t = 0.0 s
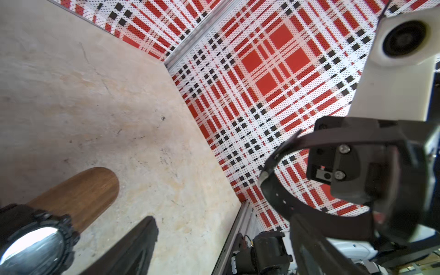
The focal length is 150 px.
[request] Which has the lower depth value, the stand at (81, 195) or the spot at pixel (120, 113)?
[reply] the stand at (81, 195)
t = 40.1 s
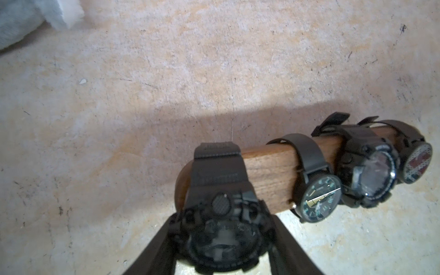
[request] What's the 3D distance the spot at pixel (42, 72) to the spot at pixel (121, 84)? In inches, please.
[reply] 3.3 in
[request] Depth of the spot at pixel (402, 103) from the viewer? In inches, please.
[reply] 11.1 in
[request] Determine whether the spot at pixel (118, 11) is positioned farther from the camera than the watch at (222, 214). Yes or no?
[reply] yes
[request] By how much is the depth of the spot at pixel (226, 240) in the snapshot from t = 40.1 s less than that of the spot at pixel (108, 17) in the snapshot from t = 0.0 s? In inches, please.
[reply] 17.2 in
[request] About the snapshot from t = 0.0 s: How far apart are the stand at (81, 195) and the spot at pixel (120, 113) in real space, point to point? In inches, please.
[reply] 9.9 in
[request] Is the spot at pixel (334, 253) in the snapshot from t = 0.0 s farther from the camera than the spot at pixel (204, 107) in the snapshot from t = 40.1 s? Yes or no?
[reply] no
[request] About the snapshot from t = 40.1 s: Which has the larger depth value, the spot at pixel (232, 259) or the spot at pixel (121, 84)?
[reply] the spot at pixel (121, 84)
